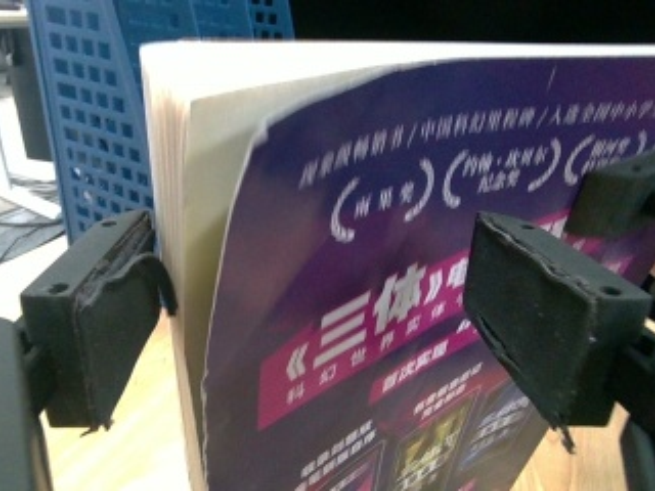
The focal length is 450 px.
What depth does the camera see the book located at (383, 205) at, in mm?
102mm
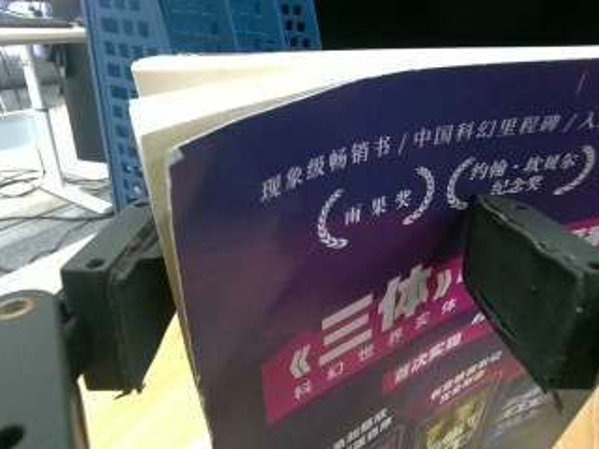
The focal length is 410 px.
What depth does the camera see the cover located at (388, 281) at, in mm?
111mm
